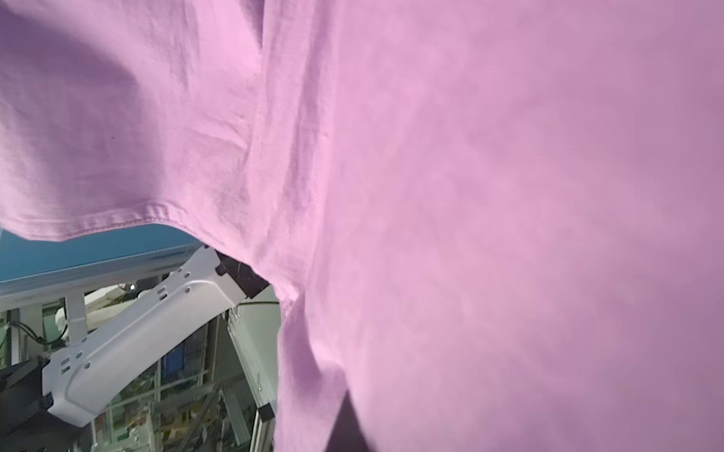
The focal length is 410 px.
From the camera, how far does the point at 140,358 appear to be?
0.444 metres

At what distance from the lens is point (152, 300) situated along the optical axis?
0.442 metres

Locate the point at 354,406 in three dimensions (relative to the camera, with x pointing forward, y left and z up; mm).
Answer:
(86, 1, -33)

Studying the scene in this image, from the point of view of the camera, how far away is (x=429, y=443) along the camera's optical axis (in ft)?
0.247

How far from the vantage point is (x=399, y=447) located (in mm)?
96

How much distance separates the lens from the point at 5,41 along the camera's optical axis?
0.415 ft

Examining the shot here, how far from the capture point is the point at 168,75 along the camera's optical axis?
13.8cm

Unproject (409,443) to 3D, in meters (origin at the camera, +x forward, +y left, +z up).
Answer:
(0.096, -0.011, -0.045)

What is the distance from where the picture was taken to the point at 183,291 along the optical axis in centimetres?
44.2

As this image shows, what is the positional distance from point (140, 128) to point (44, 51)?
0.035 metres

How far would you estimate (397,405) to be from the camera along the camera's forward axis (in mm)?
83

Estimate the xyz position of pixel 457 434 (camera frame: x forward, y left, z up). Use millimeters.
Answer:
(72, -16, -32)

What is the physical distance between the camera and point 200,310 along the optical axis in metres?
0.454
